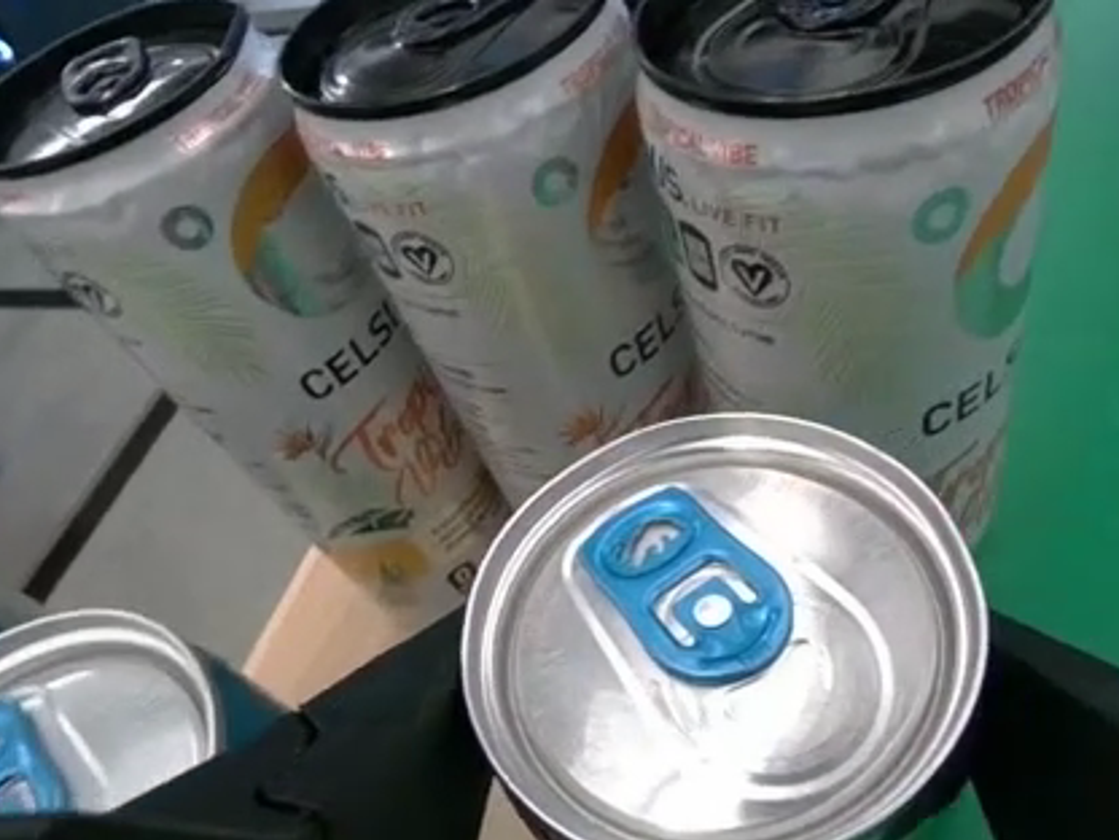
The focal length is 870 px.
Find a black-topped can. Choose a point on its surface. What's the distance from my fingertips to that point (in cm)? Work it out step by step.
Where the fingertips would meet: at (726, 647), depth: about 11.0 cm
Black-topped can: at (848, 117), depth: about 10.1 cm
Forward = object depth - fingertip depth = 10.1 - 11.0 = -0.9 cm
Right of the fingertips: about 1.4 cm
Down from the fingertips: about -6.3 cm
Total distance = sqrt(forward^2 + right^2 + down^2) = sqrt((-0.9)^2 + 1.4^2 + (-6.3)^2) = 6.5 cm
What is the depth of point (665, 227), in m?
0.143
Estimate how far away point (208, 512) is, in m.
1.482
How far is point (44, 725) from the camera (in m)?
0.096
